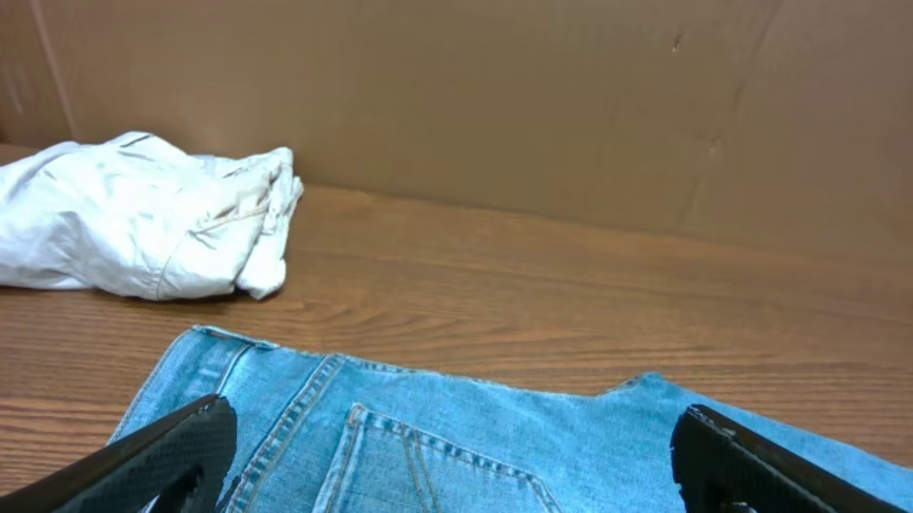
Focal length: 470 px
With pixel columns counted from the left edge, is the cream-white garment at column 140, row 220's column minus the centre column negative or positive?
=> negative
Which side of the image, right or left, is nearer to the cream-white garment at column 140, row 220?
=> left
